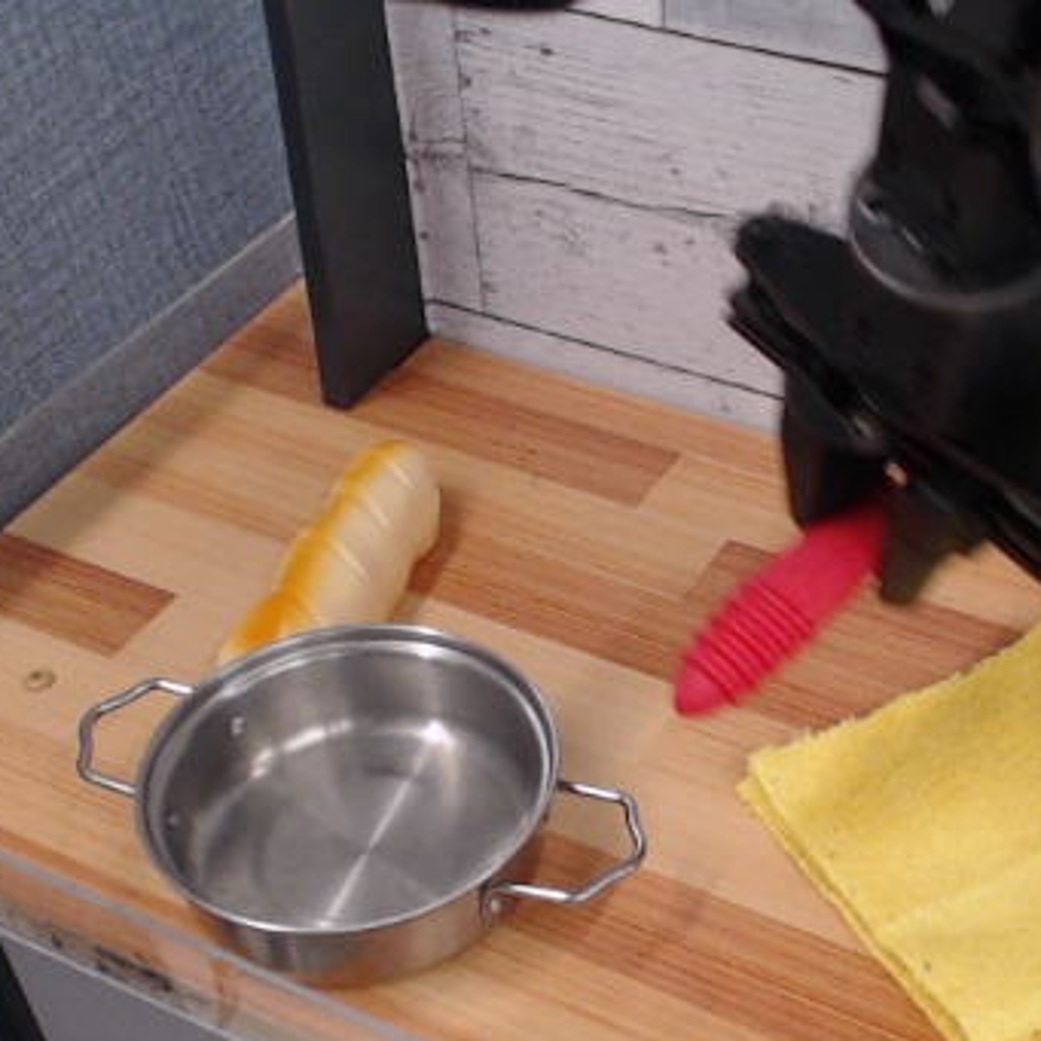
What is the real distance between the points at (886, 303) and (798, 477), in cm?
7.0
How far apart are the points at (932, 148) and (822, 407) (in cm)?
8.5
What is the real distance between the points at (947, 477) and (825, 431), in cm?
3.0
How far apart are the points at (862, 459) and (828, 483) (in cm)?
1.1
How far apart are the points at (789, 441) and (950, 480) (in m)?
0.04
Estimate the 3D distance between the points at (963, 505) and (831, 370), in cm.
4.1
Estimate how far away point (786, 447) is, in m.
0.41
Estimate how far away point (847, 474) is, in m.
0.42
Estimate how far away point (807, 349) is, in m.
0.39
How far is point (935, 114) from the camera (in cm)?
30.4
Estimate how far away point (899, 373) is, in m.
0.36
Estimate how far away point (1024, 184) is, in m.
0.31
